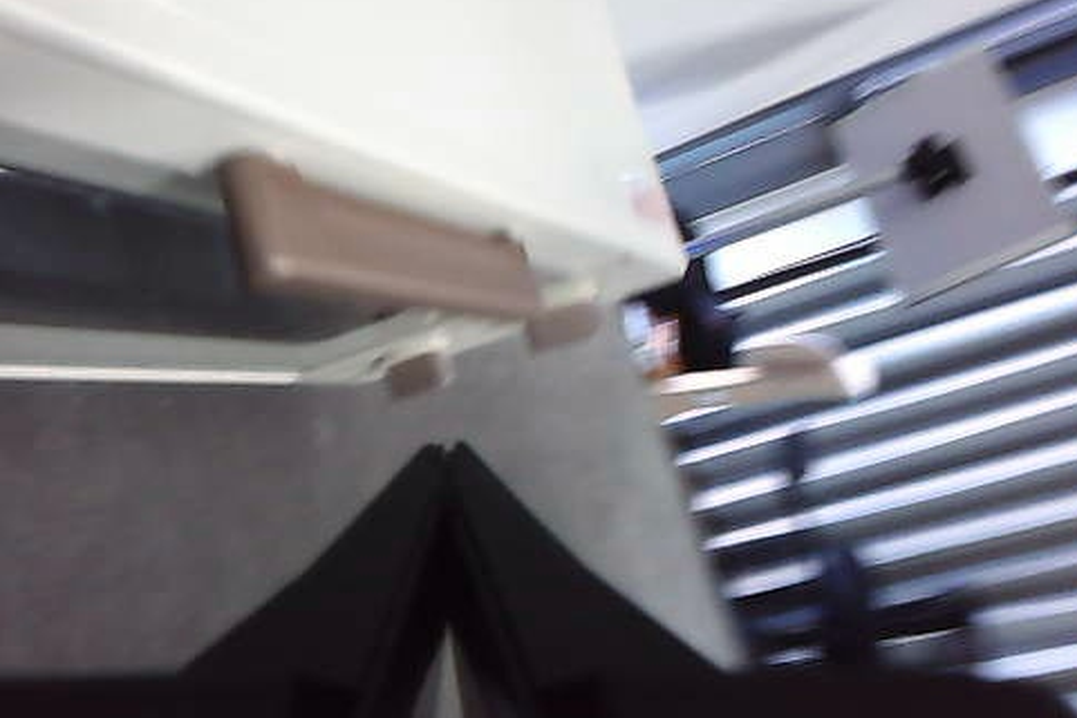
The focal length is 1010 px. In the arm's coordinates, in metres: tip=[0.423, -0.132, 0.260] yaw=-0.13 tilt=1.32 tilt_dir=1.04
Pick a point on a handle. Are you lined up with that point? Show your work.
Handle: pixel (379, 240)
Where the gripper would land if it went straight down: (196, 602)
Gap right in the picture ≈ 0.044 m
Gap up in the picture ≈ 0.109 m
Picture right, in the arm's axes = (cos(yaw), sin(yaw)) = (cos(-0.13), sin(-0.13)) = (0.992, -0.130)
Picture up, in the arm's axes = (-sin(yaw), cos(yaw)) = (0.130, 0.992)
Move = gap right · picture right + gap up · picture up = 0.044 · (0.992, -0.130) + 0.109 · (0.130, 0.992) = (0.058, 0.102) m
New position = tip + move = (0.423, -0.132) + (0.058, 0.102) = (0.481, -0.030) m
Length of the move = √(0.058² + 0.102²) = 0.117 m
Lined up (within 0.02 m)? 0.117 ≥ 0.02, so no
